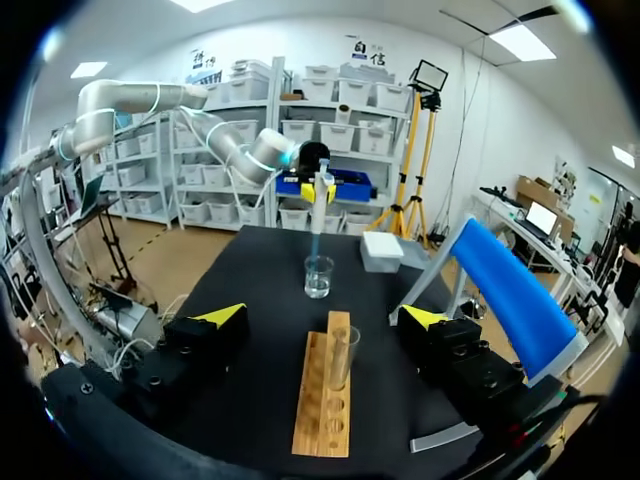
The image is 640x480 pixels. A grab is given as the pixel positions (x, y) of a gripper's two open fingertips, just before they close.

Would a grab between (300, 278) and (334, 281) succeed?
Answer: Yes

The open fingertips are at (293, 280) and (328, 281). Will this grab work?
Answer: No

